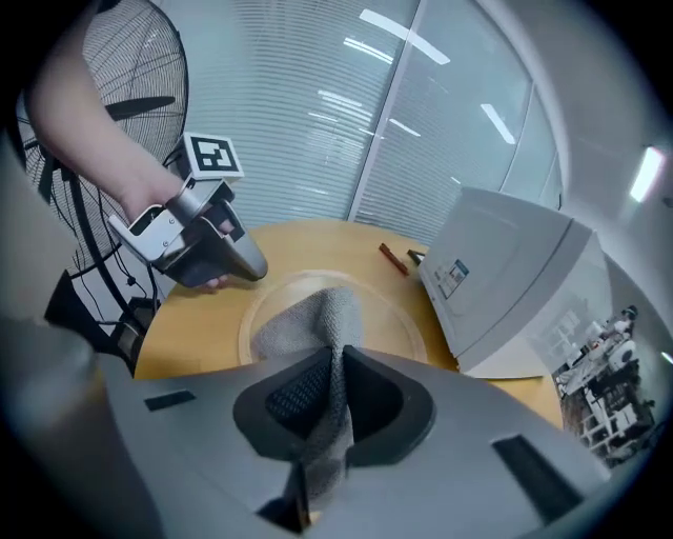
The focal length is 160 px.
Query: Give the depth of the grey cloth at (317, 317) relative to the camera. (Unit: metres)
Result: 0.122 m.
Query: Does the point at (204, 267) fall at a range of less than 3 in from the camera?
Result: No.
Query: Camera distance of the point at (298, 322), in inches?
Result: 4.9 in.
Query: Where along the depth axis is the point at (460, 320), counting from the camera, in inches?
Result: 8.2 in.
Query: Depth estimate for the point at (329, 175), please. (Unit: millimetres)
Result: 613 mm.
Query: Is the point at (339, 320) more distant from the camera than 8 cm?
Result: Yes.
